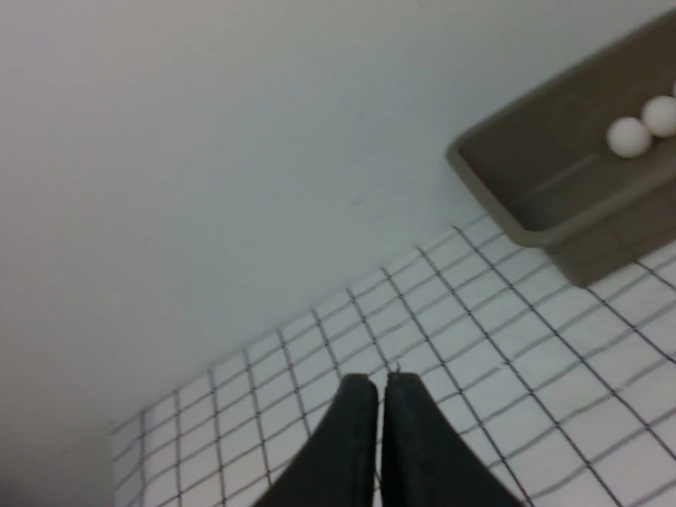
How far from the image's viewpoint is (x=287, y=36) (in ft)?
1.890

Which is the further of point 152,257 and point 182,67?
point 152,257

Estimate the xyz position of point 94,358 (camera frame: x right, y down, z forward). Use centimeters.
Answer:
(-25.8, 11.1, 68.8)

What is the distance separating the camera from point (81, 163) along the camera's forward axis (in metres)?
0.587

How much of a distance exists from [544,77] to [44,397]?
2.046 feet

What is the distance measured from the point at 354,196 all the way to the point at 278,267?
0.371ft

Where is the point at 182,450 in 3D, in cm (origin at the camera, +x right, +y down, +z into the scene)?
(-15.0, 19.0, 61.9)

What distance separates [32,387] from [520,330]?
0.506m

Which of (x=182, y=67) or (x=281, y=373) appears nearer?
(x=182, y=67)

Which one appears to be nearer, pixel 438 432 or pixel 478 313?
pixel 438 432

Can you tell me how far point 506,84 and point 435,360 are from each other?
11.66 inches

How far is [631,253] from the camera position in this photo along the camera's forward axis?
0.506 m

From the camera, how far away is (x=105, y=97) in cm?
56.5

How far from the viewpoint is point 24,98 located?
550 mm

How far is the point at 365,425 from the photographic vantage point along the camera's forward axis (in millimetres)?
93

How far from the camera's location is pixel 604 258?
19.82 inches

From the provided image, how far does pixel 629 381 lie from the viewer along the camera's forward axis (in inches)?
17.35

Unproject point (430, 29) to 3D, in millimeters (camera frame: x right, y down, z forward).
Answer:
(88, -211, 602)

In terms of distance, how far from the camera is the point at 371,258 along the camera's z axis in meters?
0.705

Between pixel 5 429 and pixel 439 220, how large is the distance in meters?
0.521

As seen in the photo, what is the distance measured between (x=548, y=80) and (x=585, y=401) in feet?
1.143

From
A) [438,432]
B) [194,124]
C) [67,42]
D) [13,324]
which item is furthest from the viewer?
[13,324]

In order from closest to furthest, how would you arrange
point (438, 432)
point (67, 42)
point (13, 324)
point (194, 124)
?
point (438, 432)
point (67, 42)
point (194, 124)
point (13, 324)
